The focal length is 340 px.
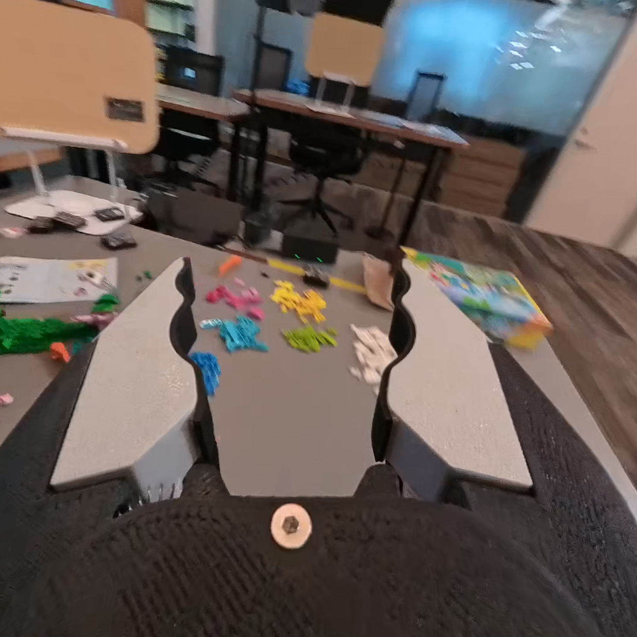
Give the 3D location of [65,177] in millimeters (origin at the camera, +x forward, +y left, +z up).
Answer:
(840, 681, 382)

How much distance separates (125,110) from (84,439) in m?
0.797

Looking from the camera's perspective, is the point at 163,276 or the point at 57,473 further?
the point at 163,276

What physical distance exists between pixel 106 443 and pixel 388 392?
0.190ft

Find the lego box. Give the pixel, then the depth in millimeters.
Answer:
(478, 299), 661 millimeters

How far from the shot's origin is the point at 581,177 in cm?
355.7

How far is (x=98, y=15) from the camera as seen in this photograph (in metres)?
0.555

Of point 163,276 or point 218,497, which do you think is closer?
point 218,497

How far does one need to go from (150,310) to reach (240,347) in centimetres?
41.9

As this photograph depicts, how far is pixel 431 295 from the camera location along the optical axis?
0.363ft

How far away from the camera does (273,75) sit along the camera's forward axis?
7.691 ft

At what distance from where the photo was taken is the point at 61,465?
0.061 metres

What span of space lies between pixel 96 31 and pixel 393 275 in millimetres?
756

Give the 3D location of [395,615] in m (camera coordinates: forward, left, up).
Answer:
(0.046, -0.009, -0.036)

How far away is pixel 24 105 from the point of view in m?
0.565

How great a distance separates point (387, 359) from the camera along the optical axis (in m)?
0.559

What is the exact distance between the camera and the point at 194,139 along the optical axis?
2339 millimetres
